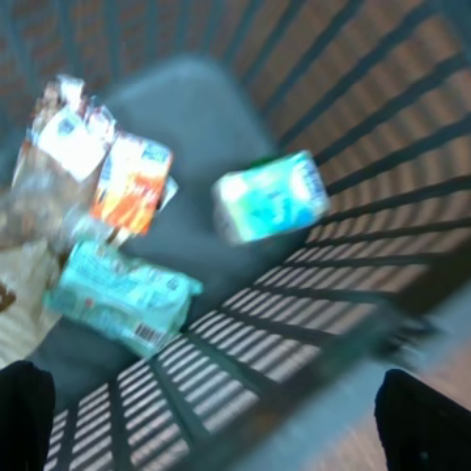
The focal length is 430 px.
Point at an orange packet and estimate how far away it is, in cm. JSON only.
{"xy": [138, 162], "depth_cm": 34.0}
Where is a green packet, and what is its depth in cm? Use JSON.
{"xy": [121, 295], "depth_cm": 34.5}
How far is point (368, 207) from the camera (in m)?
0.345
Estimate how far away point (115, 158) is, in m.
0.345
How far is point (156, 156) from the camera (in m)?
0.348
